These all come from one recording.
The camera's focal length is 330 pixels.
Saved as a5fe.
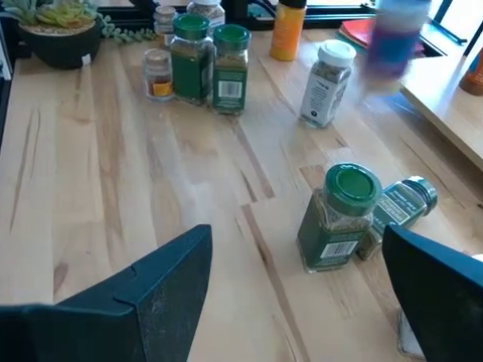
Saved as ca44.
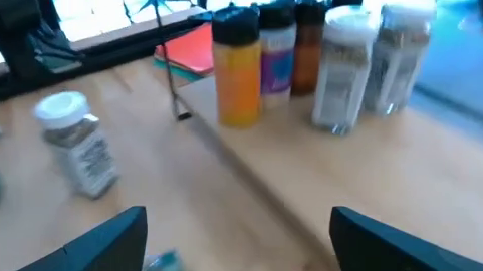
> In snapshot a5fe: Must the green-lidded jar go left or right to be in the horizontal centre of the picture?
left
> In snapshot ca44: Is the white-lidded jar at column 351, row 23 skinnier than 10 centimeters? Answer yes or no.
yes
